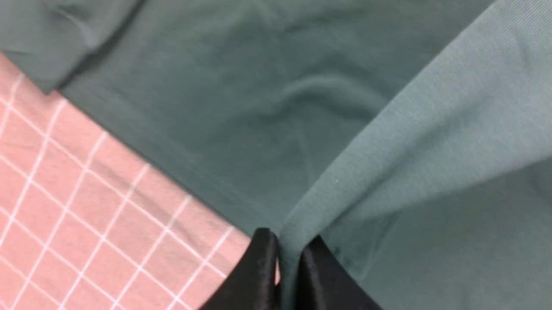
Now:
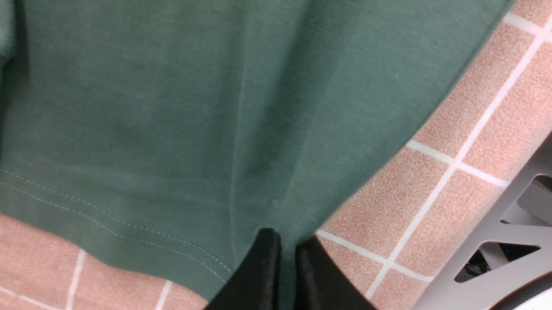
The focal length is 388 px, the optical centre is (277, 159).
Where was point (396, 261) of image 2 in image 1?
out of view
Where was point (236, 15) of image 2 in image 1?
out of view
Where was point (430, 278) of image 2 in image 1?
out of view
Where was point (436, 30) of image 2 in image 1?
out of view
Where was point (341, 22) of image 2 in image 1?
out of view
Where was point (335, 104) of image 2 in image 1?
out of view
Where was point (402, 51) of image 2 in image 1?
out of view
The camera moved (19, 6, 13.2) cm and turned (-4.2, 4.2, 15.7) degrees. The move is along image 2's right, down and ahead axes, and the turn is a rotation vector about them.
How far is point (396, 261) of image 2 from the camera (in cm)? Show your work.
Match in image 1: out of view, so can't triangulate
Depth by eye ≈ 15.2 cm
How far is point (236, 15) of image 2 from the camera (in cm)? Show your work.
Match in image 1: out of view, so can't triangulate
Depth by eye ≈ 12.6 cm
